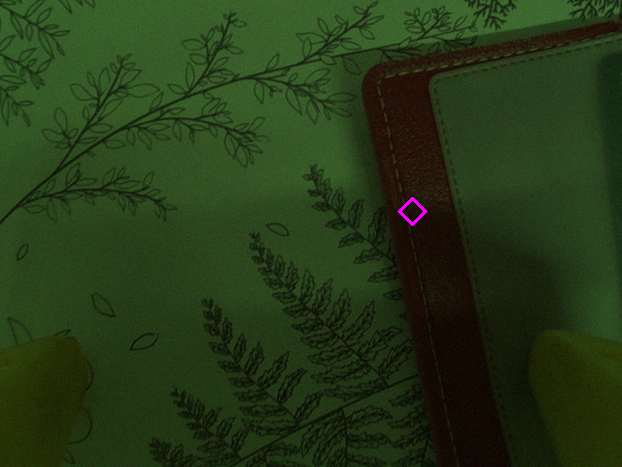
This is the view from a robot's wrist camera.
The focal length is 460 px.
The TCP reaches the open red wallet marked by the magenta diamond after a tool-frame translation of 2.2 cm right, 2.6 cm up and 1.4 cm forward.
